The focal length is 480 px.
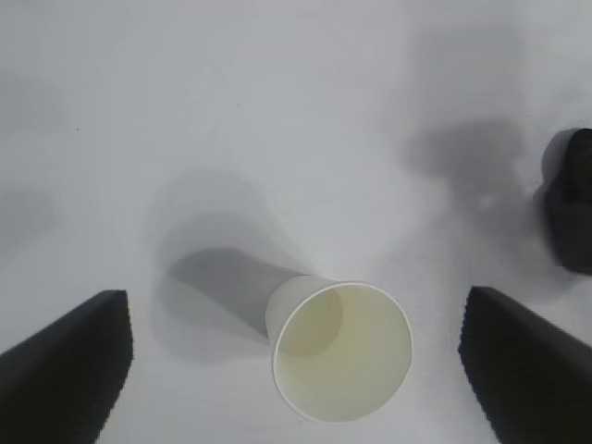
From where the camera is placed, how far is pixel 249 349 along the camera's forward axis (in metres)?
0.304

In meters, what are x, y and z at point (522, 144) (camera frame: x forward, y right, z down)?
(0.349, 0.160, -0.047)

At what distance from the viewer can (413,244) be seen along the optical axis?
332 millimetres

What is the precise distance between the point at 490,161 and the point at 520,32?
9.6 centimetres

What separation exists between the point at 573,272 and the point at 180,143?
0.295m

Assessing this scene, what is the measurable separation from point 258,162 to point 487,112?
0.557ft

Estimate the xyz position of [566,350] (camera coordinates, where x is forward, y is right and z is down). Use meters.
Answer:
(0.088, 0.049, 0.026)

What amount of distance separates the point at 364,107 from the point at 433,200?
0.081 meters

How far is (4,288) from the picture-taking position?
0.267m

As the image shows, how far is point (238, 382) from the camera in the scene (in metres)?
0.302

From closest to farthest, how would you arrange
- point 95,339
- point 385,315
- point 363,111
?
1. point 95,339
2. point 385,315
3. point 363,111

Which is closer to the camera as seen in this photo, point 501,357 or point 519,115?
point 501,357

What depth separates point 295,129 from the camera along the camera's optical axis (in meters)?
0.310

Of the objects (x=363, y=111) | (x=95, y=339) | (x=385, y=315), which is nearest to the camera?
(x=95, y=339)

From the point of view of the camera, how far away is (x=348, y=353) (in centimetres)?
29.7

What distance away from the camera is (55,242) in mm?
274

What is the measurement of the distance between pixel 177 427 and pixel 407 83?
26.7 cm

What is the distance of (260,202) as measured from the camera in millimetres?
305

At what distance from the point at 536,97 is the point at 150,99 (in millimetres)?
270

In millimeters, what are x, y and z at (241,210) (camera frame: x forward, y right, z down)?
(301, -38, 0)

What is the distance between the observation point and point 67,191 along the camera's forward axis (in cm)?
27.5

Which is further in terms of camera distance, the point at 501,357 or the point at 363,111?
the point at 363,111
